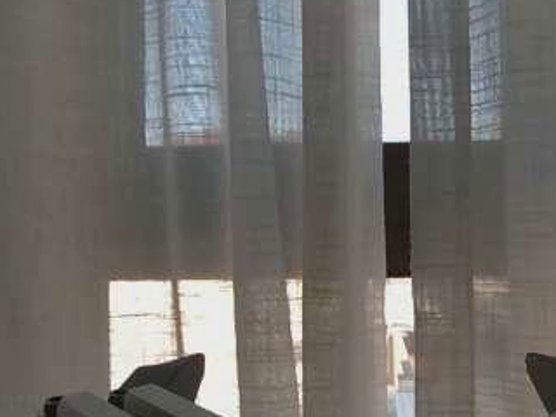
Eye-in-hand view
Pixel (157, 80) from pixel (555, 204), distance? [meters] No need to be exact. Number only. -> 0.46
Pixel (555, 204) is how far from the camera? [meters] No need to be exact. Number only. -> 0.73
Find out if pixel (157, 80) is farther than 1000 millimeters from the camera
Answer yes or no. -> No.
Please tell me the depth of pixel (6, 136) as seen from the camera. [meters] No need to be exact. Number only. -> 0.77
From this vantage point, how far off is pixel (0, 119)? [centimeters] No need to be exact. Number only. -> 77
